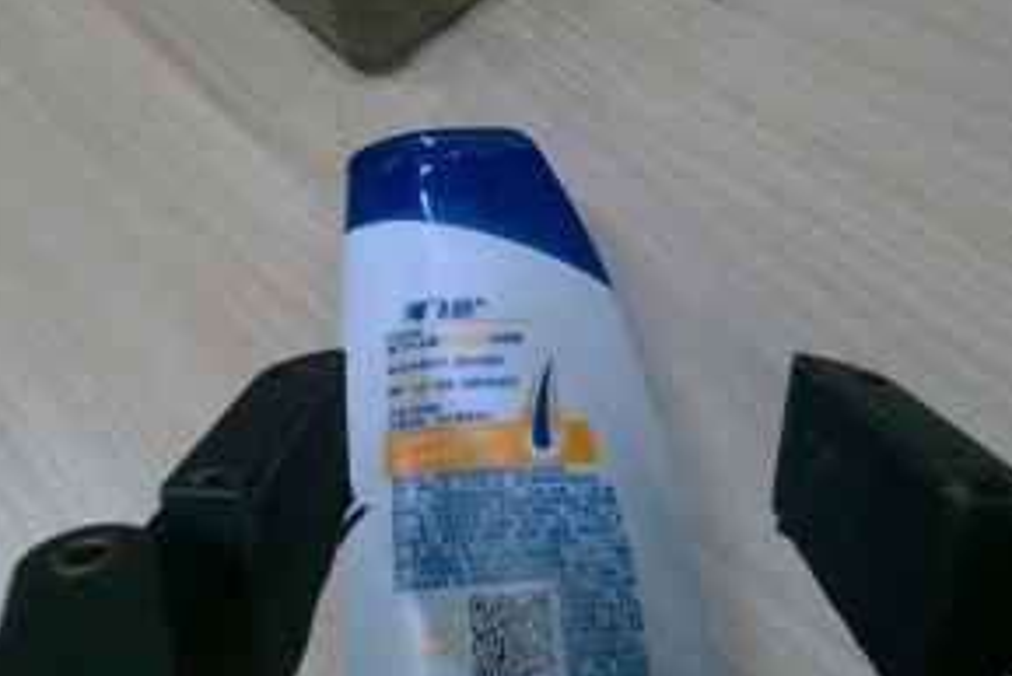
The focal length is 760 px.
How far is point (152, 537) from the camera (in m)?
0.067
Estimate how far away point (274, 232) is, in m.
0.186
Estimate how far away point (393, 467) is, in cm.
12.4
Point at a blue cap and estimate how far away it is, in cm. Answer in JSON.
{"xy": [460, 180], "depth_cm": 14.7}
